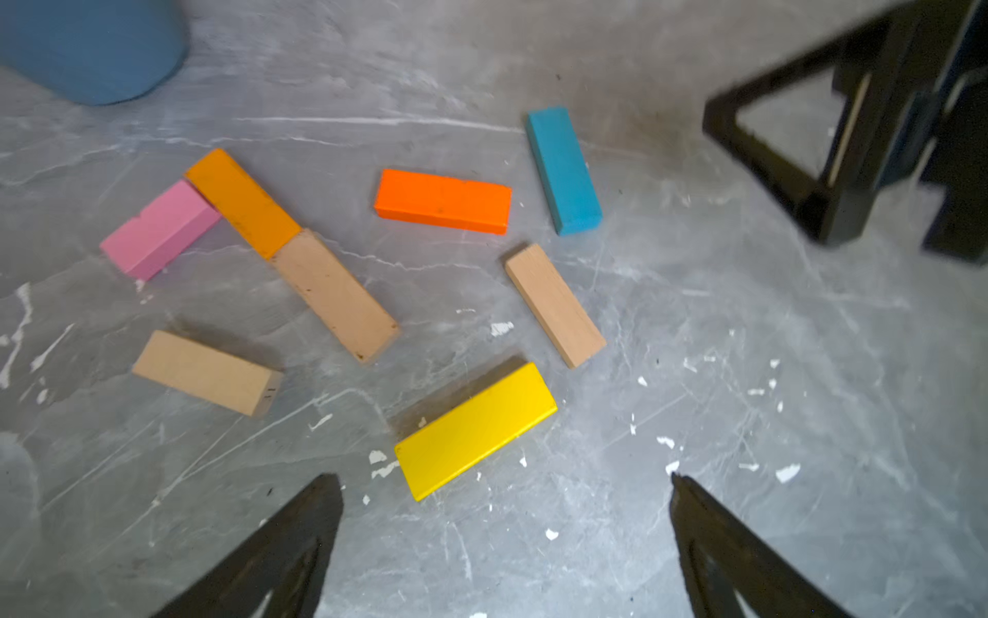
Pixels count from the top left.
the 3d offset from hand to the pink block located at [149, 241] in hand frame
(Unit: millimeters)
Answer:
216 mm to the left, 21 mm up, 144 mm forward
How far do I shift left or right to line up with the orange block located at [417, 198] (millimeters)?
Answer:
53 mm to the left
From the camera, how far is the orange block located at [417, 198] (millimeters)?
Answer:
230 mm
